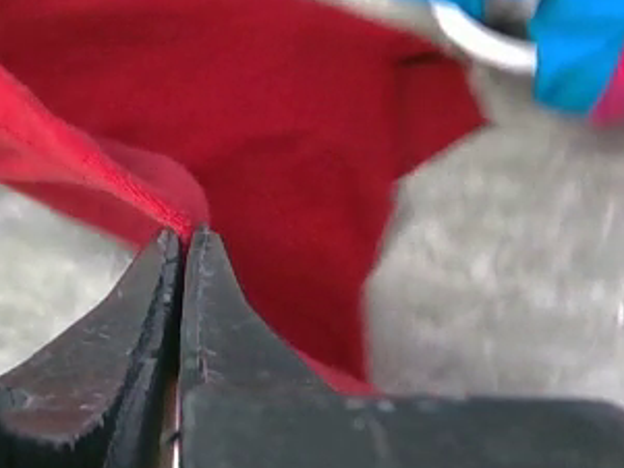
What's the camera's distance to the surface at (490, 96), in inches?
22.4 in.
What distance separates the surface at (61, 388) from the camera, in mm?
79 mm.
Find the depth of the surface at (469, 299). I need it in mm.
556 mm.
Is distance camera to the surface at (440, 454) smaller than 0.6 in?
No.
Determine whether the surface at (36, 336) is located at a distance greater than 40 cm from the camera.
Yes.
